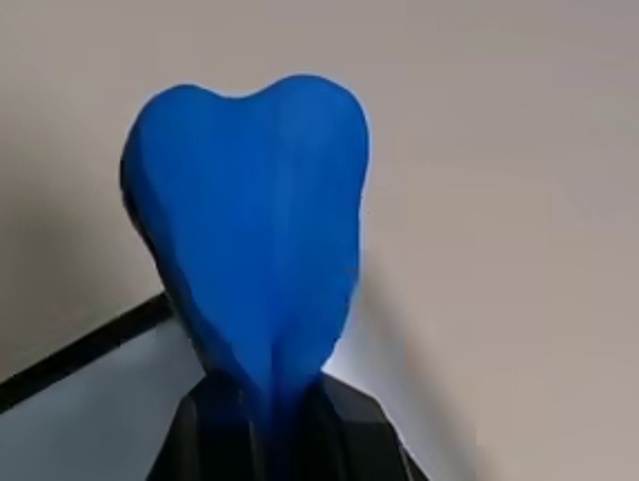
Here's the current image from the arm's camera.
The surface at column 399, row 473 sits 0.11 meters from the camera.
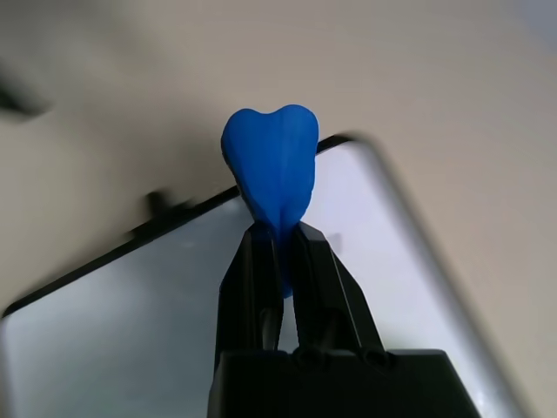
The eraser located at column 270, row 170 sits 0.13 meters from the camera.
